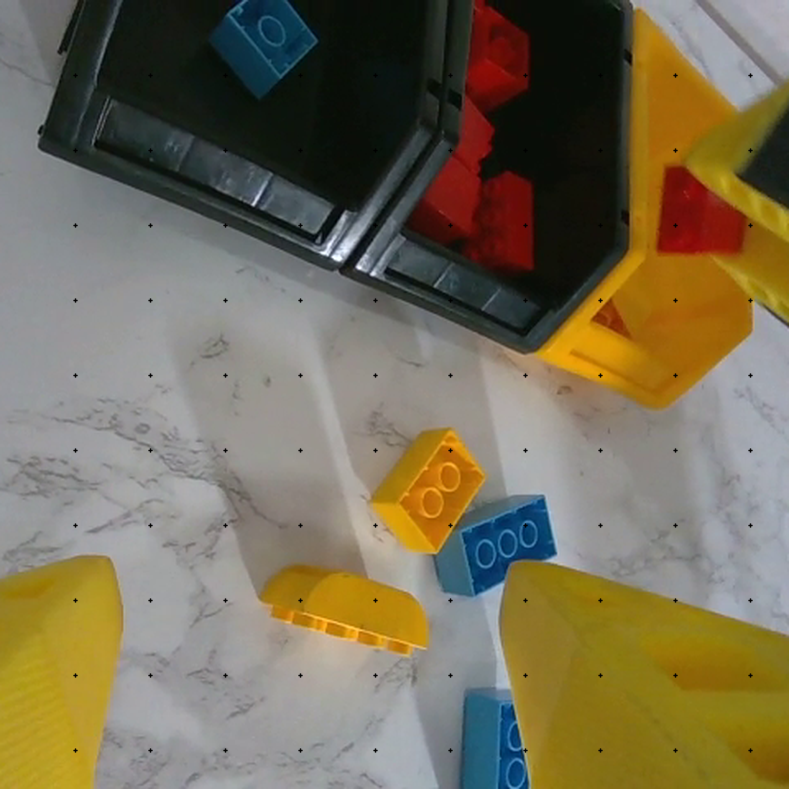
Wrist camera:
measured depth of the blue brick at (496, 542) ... 303 mm
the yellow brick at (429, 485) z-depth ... 288 mm
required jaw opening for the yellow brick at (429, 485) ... 52 mm
